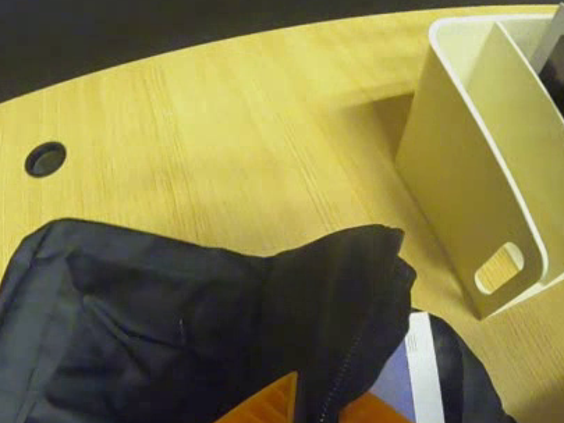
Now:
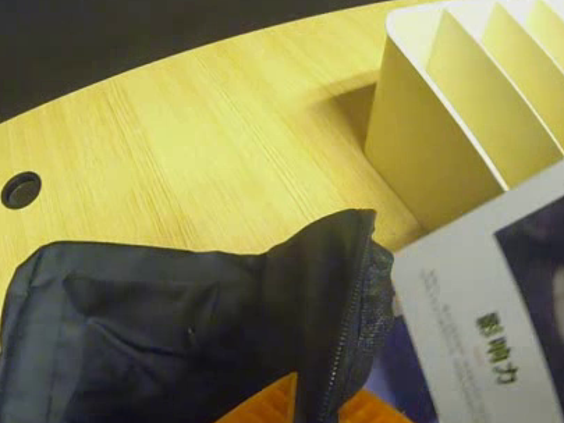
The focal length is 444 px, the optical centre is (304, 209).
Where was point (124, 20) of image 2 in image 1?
[168, 2]
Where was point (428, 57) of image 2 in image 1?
[469, 72]
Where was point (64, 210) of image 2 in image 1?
[84, 184]
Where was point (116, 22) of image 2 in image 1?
[159, 4]
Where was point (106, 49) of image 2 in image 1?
[148, 29]
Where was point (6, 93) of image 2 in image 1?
[43, 64]
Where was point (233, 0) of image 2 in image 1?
out of view
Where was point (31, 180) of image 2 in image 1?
[57, 150]
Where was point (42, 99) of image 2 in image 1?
[79, 73]
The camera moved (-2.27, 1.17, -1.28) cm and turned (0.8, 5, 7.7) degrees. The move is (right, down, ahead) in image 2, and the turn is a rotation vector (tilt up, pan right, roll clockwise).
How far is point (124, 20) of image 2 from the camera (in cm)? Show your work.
In image 1: (168, 2)
Lens distortion: too large to triangulate
Depth by eye ≈ 49.0 cm
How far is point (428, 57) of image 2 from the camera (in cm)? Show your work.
In image 1: (469, 72)
Lens distortion: too large to triangulate
Depth by eye ≈ 45.7 cm
